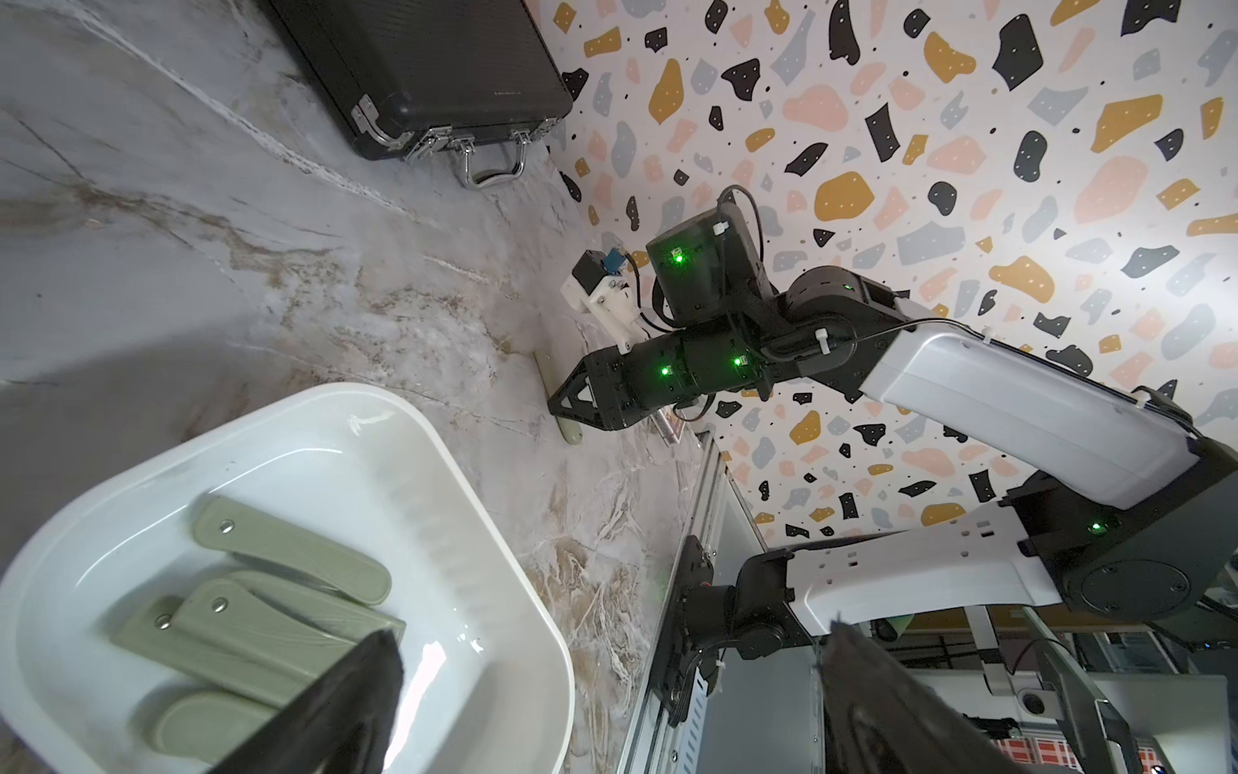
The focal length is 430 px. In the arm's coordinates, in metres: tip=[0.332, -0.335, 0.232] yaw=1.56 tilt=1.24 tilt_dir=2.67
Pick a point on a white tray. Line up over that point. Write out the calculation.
White tray: pixel (337, 460)
Going straight down, the gripper lands at: (270, 666)
Gap right in the picture ~ 0.004 m
Gap up in the picture ~ 0.100 m
Picture right, in the arm's axes = (cos(yaw), sin(yaw)) = (cos(1.56), sin(1.56)) = (0.011, 1.000)
Picture up, in the arm's axes = (-sin(yaw), cos(yaw)) = (-1.000, 0.011)
Move = gap right * picture right + gap up * picture up = 0.004 * (0.011, 1.000) + 0.100 * (-1.000, 0.011) = (-0.100, 0.005) m
New position = tip + move = (0.332, -0.335) + (-0.100, 0.005) = (0.232, -0.330) m
Distance to move = sqrt((-0.100)**2 + 0.005**2) = 0.100 m
Already lined up (within 0.02 m)? 0.100 >= 0.02, so no
